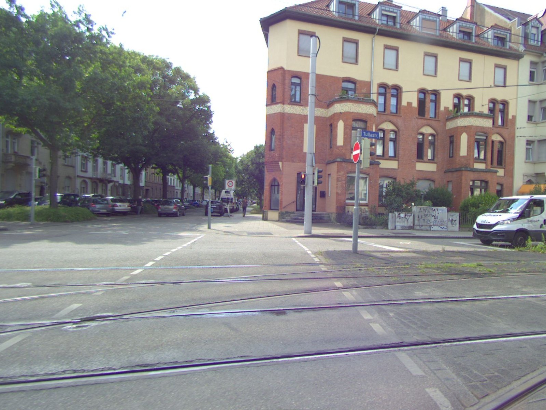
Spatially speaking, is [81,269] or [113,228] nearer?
[81,269]

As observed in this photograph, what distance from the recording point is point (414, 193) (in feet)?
80.8

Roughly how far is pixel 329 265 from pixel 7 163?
134 ft

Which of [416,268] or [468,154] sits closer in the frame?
[416,268]

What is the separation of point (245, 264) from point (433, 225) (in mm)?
16316

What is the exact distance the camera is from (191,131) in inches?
1318

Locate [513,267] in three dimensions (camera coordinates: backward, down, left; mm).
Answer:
(-7823, 1458, -5831)

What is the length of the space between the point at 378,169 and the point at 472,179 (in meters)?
7.95

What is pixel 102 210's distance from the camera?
89.6ft

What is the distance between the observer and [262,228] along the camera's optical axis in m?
17.8

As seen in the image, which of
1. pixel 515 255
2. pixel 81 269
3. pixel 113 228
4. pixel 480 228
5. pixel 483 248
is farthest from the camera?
pixel 113 228

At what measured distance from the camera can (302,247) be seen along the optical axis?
1070 centimetres

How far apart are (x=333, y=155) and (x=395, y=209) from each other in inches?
252

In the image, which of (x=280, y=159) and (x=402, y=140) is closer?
(x=280, y=159)

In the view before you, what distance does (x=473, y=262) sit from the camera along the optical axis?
8373 millimetres

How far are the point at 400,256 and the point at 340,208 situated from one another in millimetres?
14375

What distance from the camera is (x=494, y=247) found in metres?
11.6

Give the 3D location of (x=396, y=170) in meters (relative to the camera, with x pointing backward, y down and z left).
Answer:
(-26.61, -2.66, -9.98)

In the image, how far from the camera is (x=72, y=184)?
1941 inches

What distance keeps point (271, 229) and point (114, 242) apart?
8094 mm

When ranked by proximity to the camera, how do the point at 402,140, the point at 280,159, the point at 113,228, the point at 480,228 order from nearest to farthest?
1. the point at 480,228
2. the point at 113,228
3. the point at 280,159
4. the point at 402,140

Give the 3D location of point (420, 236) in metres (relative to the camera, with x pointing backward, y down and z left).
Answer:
(-16.68, 1.54, -7.53)

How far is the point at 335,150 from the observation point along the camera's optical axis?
2376 cm
